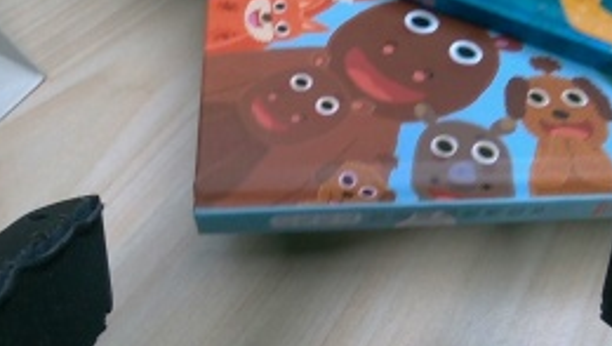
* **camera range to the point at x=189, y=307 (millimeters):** 135
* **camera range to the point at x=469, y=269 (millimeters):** 145
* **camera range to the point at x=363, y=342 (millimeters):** 132
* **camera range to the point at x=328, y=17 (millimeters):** 144
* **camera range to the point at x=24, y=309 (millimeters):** 64
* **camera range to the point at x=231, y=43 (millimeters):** 137
